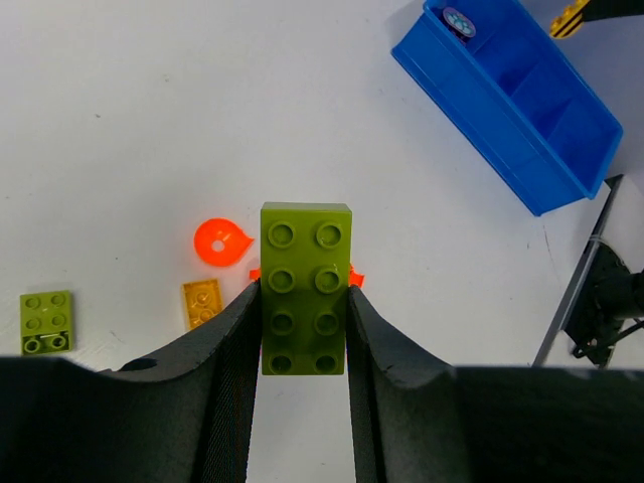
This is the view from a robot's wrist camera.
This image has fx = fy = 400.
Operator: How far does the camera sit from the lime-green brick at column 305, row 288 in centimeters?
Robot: 14
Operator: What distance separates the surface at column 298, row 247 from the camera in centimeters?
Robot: 13
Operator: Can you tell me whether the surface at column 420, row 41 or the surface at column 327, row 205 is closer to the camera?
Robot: surface at column 327, row 205
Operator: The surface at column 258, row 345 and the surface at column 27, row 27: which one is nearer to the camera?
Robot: surface at column 258, row 345
